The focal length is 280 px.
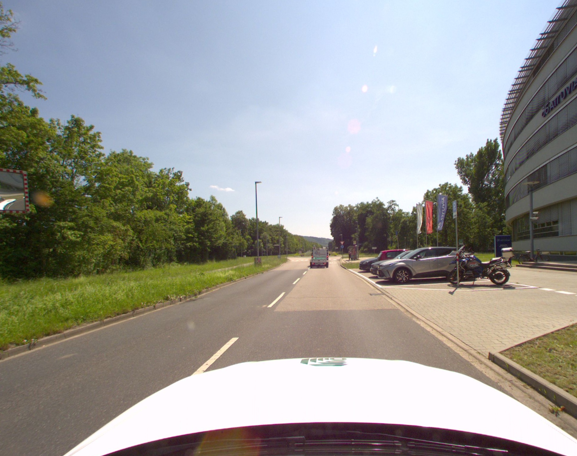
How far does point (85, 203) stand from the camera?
22209 mm

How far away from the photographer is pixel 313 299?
9.07 m

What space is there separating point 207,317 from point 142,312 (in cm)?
272

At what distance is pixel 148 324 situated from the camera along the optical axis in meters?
7.01

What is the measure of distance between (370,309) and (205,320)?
4161 mm

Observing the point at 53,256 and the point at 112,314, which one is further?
the point at 53,256

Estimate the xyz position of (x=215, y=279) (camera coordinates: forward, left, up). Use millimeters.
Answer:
(15399, 3785, -2737)

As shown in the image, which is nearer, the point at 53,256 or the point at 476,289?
the point at 476,289

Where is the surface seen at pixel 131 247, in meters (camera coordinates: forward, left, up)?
(29.68, 15.21, -1.98)

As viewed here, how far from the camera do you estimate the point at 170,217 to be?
121 ft

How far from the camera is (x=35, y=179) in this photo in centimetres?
2045

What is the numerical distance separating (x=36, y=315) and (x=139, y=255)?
25099 millimetres

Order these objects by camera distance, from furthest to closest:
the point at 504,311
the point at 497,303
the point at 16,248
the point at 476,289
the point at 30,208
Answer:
the point at 16,248 > the point at 476,289 > the point at 30,208 > the point at 497,303 > the point at 504,311

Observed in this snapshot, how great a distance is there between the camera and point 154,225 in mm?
30965

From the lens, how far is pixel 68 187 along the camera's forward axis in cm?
2387

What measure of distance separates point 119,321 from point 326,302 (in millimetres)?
5495

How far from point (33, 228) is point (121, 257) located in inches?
272

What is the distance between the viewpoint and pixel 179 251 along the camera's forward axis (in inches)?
1485

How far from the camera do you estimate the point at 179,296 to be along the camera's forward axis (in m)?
10.9

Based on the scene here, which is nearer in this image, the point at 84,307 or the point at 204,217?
the point at 84,307

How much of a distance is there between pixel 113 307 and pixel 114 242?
21200mm

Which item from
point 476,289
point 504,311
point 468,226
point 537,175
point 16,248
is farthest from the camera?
point 468,226

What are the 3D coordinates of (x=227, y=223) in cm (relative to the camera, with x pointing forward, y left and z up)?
(5233, 1066, 61)
